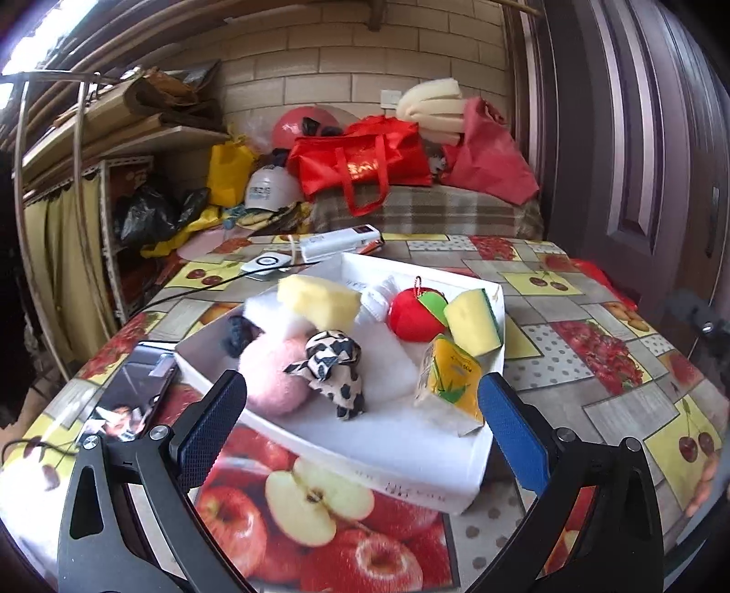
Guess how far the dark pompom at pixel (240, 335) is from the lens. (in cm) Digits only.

22.7

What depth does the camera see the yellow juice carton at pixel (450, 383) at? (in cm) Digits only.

17.8

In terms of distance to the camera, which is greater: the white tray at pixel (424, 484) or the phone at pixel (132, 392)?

phone

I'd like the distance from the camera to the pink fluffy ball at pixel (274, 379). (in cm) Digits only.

18.3

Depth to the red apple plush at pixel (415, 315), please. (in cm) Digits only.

27.3

